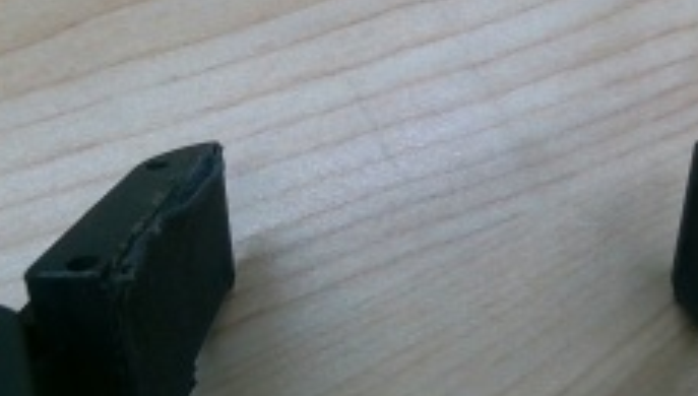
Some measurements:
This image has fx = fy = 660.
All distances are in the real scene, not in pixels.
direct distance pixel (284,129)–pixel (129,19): 4 centimeters
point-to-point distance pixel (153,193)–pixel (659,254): 8 centimeters
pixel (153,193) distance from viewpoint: 8 centimeters
